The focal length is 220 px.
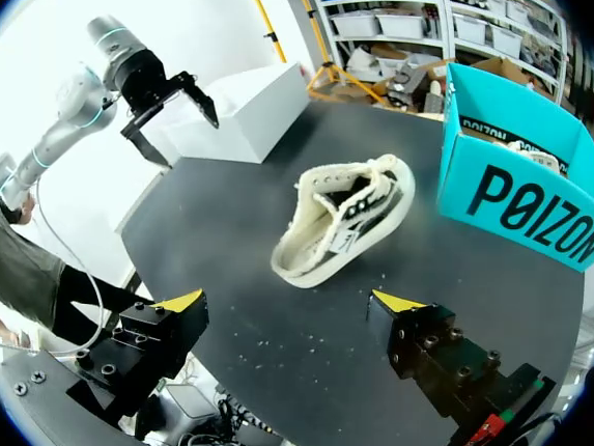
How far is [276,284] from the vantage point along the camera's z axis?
325 millimetres

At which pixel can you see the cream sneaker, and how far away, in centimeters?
[346, 218], 25.6 centimeters

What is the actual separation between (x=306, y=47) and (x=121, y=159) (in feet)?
6.441

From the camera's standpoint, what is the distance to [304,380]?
235 mm

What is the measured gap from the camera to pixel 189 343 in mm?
81

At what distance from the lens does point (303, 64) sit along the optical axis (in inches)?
75.46

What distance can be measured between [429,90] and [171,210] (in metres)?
1.966

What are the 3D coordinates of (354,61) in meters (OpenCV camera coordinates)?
(0.684, -1.871, 1.991)

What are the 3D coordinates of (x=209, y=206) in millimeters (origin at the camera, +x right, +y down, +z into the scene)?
(-199, -37, 474)

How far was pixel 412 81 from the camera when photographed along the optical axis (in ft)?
4.149

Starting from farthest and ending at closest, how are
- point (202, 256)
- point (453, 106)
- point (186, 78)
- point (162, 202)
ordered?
point (162, 202)
point (202, 256)
point (186, 78)
point (453, 106)

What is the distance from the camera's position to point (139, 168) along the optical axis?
4.025 ft

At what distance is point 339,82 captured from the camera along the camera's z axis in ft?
6.875

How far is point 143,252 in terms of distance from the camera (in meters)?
0.476

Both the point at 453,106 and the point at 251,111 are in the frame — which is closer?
the point at 453,106

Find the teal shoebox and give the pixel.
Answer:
[521, 195]

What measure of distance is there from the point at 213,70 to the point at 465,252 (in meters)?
1.982

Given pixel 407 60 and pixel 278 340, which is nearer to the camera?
pixel 278 340

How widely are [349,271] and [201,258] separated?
0.279m
